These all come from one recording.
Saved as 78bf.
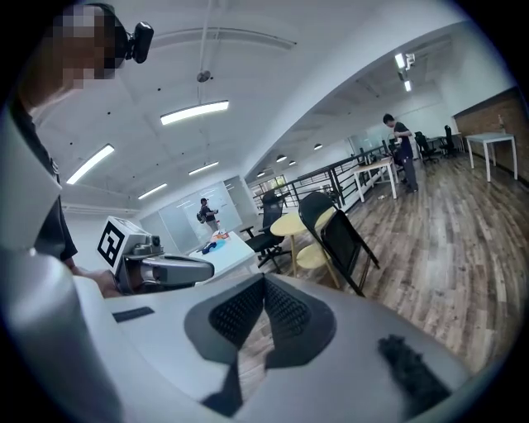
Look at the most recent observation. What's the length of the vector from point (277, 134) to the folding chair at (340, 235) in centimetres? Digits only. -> 295
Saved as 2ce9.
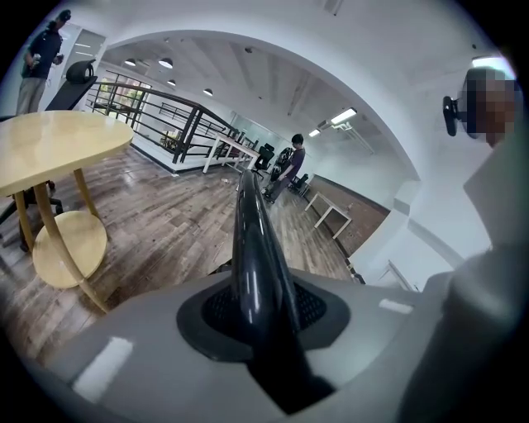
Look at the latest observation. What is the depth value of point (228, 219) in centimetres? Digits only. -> 142
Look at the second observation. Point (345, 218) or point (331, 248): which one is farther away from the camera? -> point (345, 218)
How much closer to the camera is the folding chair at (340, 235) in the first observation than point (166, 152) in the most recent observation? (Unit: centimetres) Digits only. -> 74
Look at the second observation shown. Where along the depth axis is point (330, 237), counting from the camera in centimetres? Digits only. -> 307
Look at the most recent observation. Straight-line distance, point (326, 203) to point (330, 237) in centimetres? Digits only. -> 169
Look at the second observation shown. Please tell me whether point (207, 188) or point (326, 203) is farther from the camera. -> point (326, 203)
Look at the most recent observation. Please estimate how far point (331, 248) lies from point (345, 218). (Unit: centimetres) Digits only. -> 118
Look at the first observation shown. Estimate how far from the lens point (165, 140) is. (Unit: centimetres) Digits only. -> 276
